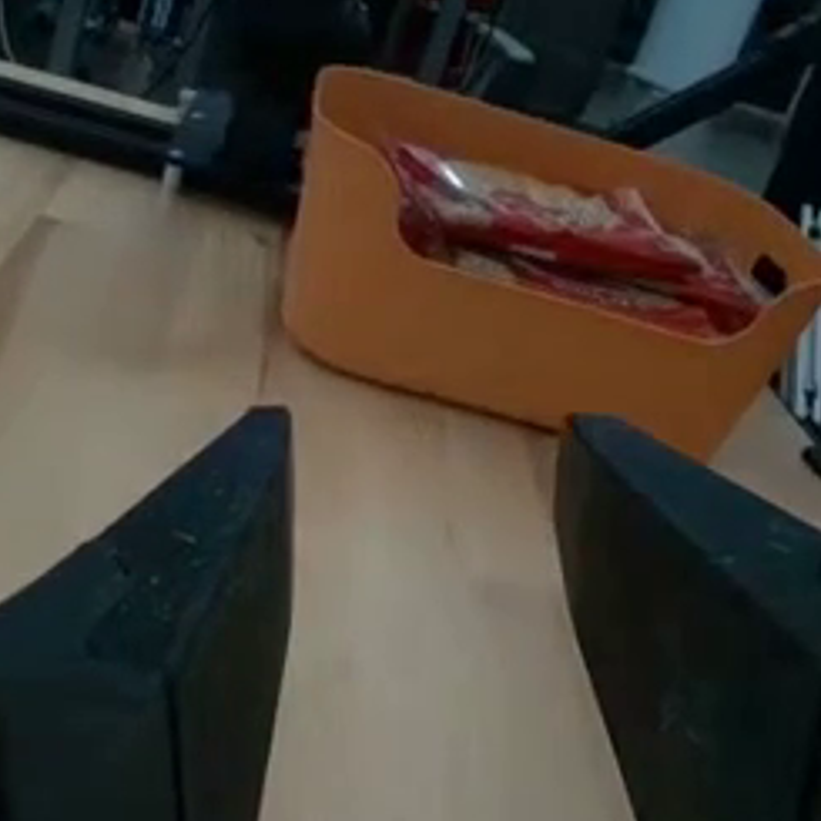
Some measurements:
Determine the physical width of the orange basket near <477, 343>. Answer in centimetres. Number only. 24.6
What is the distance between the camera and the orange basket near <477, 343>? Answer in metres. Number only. 0.525
